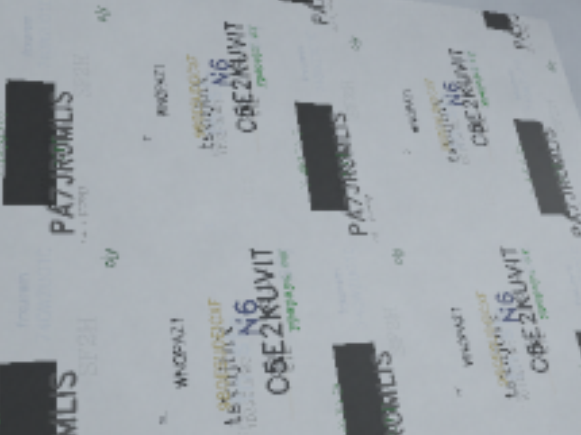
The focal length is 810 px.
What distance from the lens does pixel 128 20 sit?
293mm

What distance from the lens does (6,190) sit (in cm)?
25.2

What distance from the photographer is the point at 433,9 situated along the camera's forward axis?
0.339 metres

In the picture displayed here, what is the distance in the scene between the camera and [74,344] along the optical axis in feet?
0.770

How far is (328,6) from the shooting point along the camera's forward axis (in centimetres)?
32.3

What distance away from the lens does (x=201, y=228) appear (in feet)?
0.858

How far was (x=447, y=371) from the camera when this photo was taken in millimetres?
259
